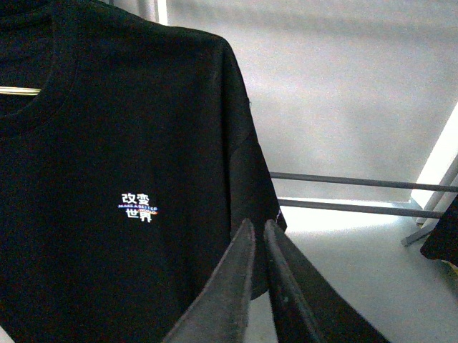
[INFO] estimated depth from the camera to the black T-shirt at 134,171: 31.1 centimetres.
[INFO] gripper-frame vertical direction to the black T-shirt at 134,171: Down.
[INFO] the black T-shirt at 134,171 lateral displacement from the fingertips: Left by 11.3 centimetres.
